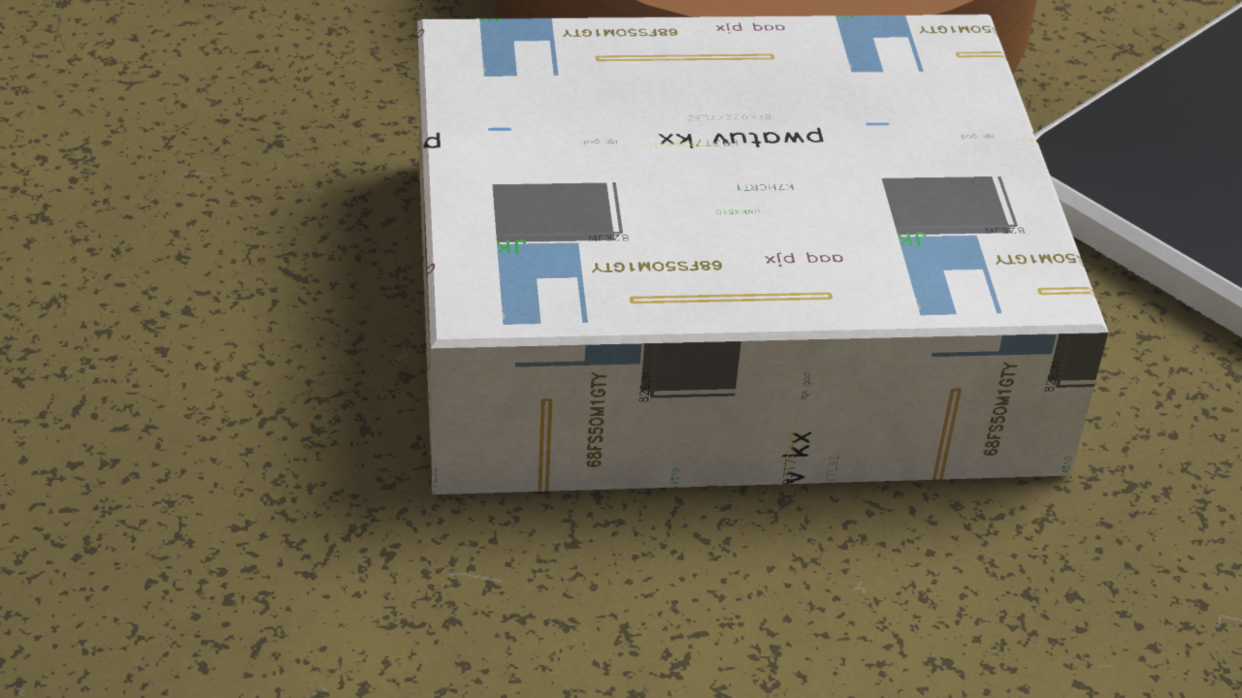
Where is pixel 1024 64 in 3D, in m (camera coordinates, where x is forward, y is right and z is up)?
(0.389, 0.070, 0.049)

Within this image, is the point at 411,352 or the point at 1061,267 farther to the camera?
the point at 411,352

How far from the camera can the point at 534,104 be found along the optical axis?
325 millimetres

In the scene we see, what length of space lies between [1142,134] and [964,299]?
3.14 inches

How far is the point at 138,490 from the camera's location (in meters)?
0.304

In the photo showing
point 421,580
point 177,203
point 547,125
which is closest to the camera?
point 421,580

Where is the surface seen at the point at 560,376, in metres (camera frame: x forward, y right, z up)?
(0.292, -0.008, -0.004)

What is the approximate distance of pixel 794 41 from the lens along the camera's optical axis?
0.341 m

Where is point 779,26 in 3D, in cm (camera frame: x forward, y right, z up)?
(34.3, 2.4, 4.9)

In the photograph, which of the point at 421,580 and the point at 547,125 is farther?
the point at 547,125

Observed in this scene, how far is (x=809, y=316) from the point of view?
29.4 centimetres

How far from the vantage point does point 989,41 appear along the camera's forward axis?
0.343 metres

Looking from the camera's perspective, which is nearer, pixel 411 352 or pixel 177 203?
pixel 411 352

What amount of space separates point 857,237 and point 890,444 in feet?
0.094

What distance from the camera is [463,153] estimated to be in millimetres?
316

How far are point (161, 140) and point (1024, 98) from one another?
144 mm

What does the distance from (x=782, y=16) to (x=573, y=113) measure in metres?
0.042

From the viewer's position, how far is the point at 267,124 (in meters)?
0.366

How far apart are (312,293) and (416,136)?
42 millimetres

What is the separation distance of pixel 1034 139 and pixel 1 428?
0.500 feet

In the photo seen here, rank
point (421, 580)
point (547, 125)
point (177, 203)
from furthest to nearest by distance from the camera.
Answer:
point (177, 203)
point (547, 125)
point (421, 580)

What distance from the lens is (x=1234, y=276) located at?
0.336 m

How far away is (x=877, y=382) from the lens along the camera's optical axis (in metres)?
0.298
